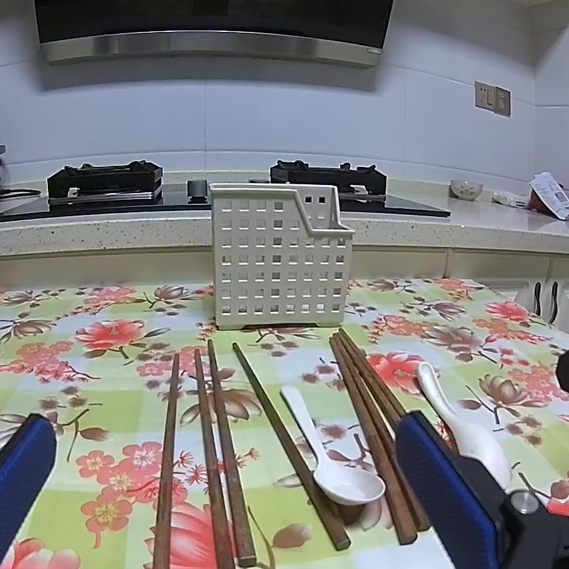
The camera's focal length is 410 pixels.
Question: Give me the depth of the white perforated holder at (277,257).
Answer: 41.4cm.

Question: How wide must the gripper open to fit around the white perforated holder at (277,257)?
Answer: roughly 14.5cm

